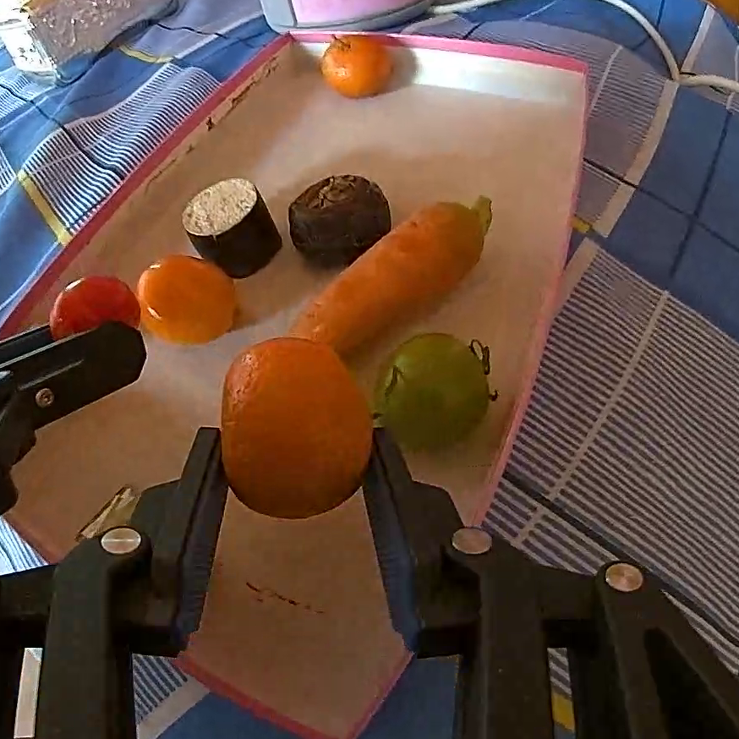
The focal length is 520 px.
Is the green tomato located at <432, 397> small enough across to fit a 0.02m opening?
no
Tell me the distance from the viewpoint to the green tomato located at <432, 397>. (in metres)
0.138m
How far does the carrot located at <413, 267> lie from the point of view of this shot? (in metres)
0.166m
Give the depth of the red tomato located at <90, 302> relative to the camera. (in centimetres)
14.6cm
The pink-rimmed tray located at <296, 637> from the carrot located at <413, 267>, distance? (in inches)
4.7in
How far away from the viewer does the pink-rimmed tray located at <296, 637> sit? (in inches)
4.9in
